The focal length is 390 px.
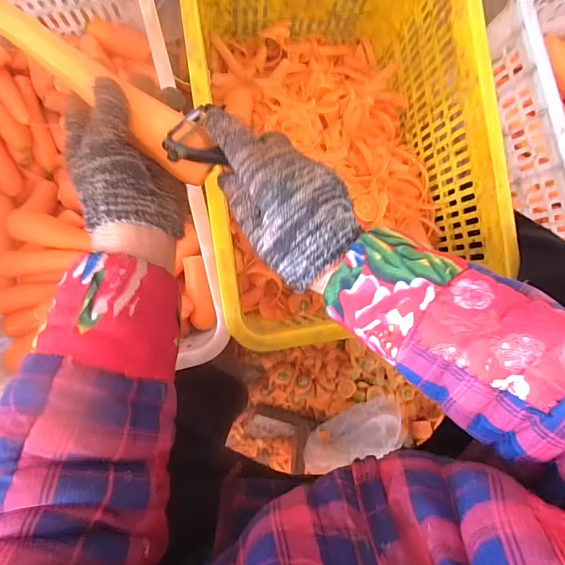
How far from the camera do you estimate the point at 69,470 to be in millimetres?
214

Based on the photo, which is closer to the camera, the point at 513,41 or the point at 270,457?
the point at 513,41

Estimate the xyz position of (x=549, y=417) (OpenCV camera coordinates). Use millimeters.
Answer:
(144, 72, 214)

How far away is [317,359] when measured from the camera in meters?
0.74

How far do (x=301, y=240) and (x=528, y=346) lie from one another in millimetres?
144

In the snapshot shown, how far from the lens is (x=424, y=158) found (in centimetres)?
63.1

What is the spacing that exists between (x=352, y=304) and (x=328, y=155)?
387 millimetres

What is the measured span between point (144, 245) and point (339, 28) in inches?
25.34

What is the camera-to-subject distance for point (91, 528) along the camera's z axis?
217 mm

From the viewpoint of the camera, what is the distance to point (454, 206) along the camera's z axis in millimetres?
569

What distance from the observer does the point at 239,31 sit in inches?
26.22

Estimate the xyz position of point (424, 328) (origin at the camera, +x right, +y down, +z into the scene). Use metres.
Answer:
(0.087, 0.027, 0.240)

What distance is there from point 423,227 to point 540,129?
0.20 metres

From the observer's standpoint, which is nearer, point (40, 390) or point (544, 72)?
point (40, 390)

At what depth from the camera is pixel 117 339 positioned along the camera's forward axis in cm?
23.6

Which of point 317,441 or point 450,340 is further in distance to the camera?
point 317,441

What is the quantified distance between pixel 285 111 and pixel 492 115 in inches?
10.85

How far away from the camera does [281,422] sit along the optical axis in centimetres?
71.5

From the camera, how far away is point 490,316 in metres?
0.23

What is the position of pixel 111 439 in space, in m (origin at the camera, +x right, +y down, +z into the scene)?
(-0.100, 0.091, 0.227)

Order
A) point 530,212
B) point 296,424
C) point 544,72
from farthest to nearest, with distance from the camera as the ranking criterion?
point 296,424, point 530,212, point 544,72

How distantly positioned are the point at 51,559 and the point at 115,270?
15.3 centimetres

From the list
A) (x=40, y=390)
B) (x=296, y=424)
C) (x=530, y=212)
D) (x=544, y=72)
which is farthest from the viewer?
(x=296, y=424)
